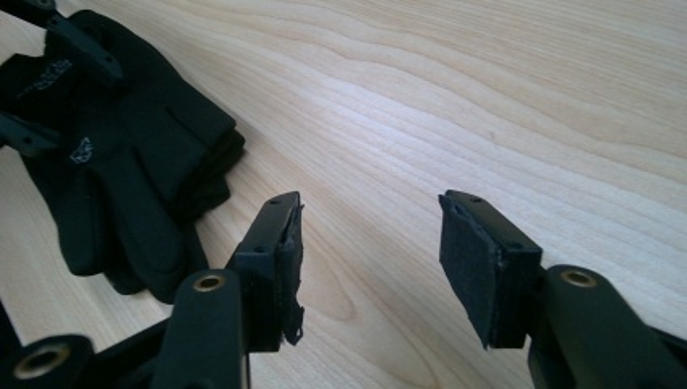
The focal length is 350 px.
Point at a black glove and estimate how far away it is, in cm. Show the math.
Position in the image: (130, 180)
Opposite edges: (53, 216), (186, 83)
Size in pixels = sqrt((186 - 53)^2 + (216 - 83)^2) = 188 px
Actual size ≈ 9.6 cm
Distance = focal length * actual size / size in pixels = 350 * 9.6 / 188 = 17.9 cm
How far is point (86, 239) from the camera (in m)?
0.16
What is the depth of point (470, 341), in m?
0.13
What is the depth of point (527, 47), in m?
0.18
